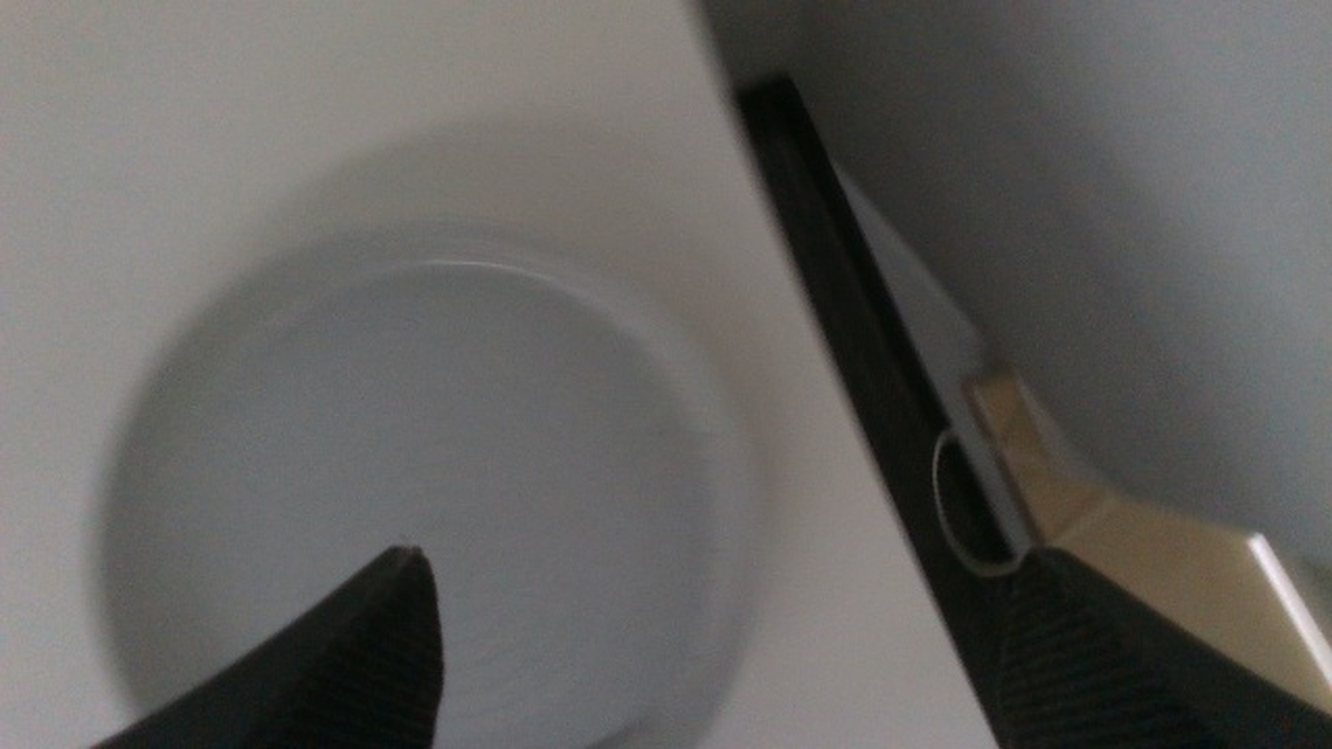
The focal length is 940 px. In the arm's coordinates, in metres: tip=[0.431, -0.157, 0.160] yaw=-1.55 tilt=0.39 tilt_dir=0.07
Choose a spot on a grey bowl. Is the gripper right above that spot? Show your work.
Grey bowl: pixel (406, 500)
Going straight down, the gripper lands at: (698, 509)
Gap right in the image ≈ -0.088 m
Gap up in the image ≈ 0.003 m
Image right, in the arm's axes = (cos(yaw), sin(yaw)) = (cos(-1.55), sin(-1.55)) = (0.021, -1.000)
Image up, in the arm's axes = (-sin(yaw), cos(yaw)) = (1.000, 0.021)
Move = gap right × image right + gap up × image up = -0.088 × (0.021, -1.000) + 0.003 × (1.000, 0.021) = (0.001, 0.088) m
Target = tip + move = (0.431, -0.157) + (0.001, 0.088) = (0.432, -0.069) m
Distance to move = √(0.001² + 0.088²) = 0.088 m
Lined up (within 0.02 m)? 0.088 ≥ 0.02, so no
